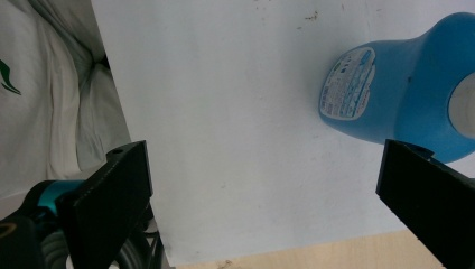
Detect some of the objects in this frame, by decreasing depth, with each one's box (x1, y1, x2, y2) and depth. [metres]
- white fabric bag: [0, 0, 130, 198], 0.389 m
- blue plastic bottle: [319, 13, 475, 163], 0.121 m

